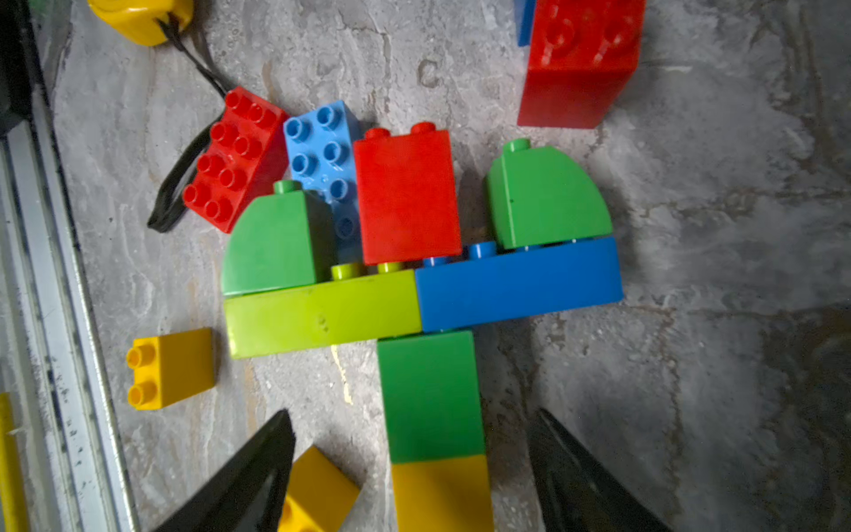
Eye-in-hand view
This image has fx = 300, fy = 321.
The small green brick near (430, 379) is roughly 3.2 cm across.
